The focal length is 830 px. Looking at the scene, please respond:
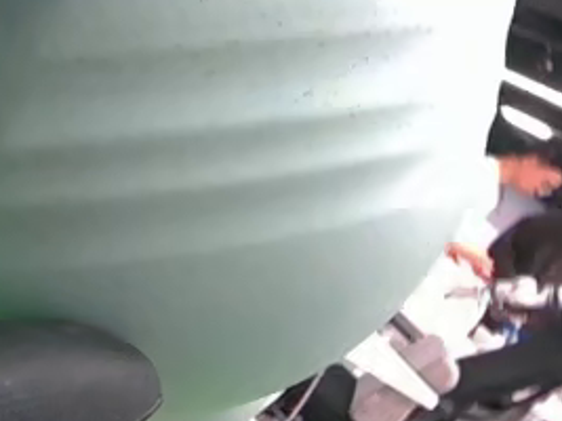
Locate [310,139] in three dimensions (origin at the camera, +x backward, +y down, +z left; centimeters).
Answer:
(-11.0, -0.9, -0.4)

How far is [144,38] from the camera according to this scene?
0.09m

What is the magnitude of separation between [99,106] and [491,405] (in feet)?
7.96

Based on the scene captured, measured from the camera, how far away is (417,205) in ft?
0.42

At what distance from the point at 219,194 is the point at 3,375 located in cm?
3.6

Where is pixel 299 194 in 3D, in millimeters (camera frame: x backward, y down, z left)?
(-115, -2, -2)

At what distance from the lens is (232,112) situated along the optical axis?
102 millimetres

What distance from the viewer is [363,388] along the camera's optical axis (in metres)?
2.30

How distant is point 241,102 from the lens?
0.10m

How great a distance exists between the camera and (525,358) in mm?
2391

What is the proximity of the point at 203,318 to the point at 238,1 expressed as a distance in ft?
0.15

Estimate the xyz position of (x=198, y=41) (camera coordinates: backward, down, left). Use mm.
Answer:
(-95, -20, 10)

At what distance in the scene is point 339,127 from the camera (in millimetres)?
111

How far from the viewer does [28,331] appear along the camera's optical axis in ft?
0.32

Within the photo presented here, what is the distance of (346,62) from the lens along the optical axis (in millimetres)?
105

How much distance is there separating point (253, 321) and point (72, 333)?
0.03 meters
